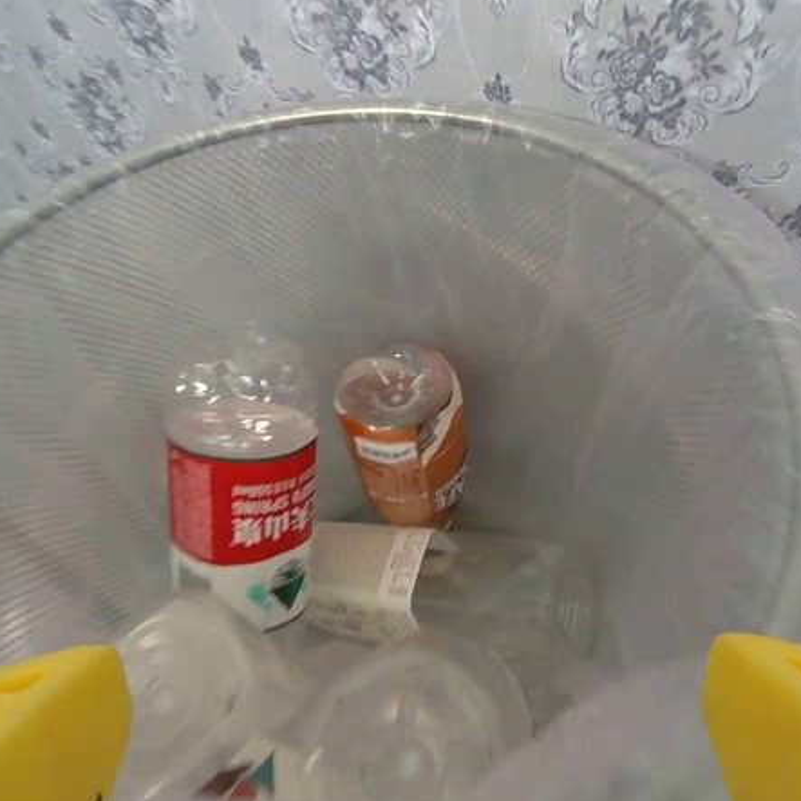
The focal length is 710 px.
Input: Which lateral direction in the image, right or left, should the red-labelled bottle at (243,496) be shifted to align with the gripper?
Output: right
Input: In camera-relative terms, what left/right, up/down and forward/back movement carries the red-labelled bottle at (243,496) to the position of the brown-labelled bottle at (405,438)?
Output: right by 6.7 cm, up by 2.3 cm and forward by 2.8 cm
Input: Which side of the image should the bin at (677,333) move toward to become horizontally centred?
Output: left
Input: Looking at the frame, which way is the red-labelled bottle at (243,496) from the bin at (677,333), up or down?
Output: down
